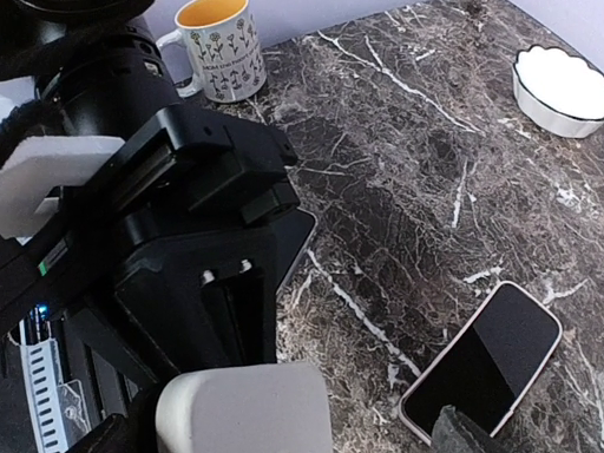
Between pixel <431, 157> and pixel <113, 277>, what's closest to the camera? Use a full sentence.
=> When pixel <431, 157> and pixel <113, 277> are compared by distance to the camera, the closer is pixel <113, 277>.
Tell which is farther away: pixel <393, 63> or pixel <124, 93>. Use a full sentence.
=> Ranking pixel <393, 63> and pixel <124, 93> by depth, the farther comes out as pixel <393, 63>.
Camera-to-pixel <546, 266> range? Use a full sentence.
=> The picture puts pixel <546, 266> at a depth of 0.329 m.
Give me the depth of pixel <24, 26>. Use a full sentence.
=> Pixel <24, 26> is at a depth of 0.096 m.
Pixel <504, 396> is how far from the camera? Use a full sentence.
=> Pixel <504, 396> sits 0.268 m from the camera.
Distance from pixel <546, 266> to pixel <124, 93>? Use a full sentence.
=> Between pixel <124, 93> and pixel <546, 266>, the distance is 0.364 m.
